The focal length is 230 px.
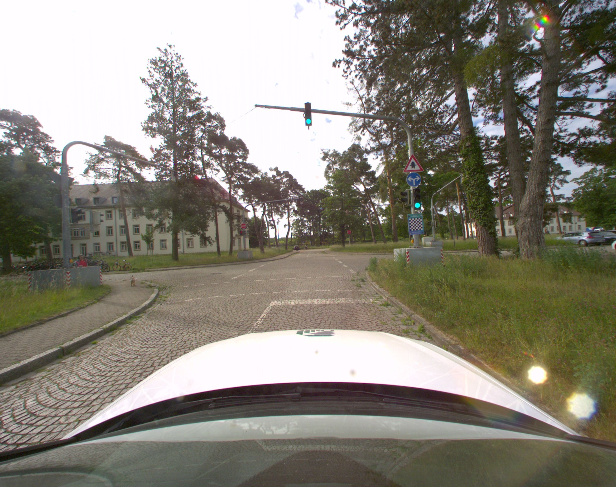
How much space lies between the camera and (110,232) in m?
51.7

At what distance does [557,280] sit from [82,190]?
82.5 metres

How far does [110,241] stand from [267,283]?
58.8 meters

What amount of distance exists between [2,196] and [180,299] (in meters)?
25.1

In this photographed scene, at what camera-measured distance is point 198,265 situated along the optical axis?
72.8 feet

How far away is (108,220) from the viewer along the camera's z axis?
50.4m

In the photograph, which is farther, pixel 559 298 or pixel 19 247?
pixel 19 247

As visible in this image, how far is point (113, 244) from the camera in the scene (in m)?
50.4

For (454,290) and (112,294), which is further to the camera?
(112,294)

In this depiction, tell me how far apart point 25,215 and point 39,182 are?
3.22 m

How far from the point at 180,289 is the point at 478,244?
1309 cm

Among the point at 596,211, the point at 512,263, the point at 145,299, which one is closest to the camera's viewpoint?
the point at 512,263

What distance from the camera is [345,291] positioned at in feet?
24.0

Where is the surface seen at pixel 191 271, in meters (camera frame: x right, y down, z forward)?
(-8.82, 2.11, 16.84)

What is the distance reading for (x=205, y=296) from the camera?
7612mm

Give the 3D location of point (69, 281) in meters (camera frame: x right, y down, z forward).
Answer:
(-9.14, 1.47, 8.68)

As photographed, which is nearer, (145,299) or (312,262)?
(145,299)

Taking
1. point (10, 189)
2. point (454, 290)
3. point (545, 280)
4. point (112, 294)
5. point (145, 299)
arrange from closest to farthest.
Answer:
point (454, 290) < point (545, 280) < point (145, 299) < point (112, 294) < point (10, 189)

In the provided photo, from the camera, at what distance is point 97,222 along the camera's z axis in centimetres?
1056

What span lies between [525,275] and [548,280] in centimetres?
55

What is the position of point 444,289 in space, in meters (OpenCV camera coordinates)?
(2.95, 1.06, 5.15)

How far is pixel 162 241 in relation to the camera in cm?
5159

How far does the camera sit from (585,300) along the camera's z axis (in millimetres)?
3836
